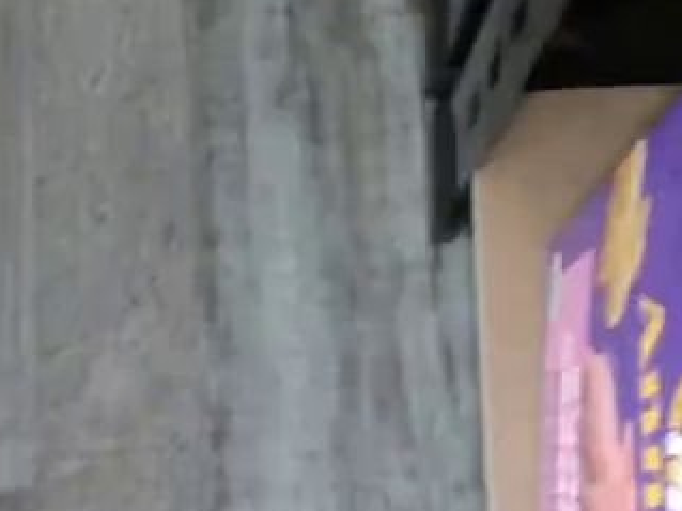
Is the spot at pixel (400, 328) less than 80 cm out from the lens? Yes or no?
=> yes
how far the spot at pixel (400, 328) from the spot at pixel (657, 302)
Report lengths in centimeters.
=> roughly 22.3 cm
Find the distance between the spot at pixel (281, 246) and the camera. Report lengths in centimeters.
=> roughly 46.2 cm
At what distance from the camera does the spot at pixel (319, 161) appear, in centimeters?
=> roughly 46.9 cm
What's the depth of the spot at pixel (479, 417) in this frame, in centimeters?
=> roughly 45.4 cm
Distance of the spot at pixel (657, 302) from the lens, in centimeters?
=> roughly 23.9 cm
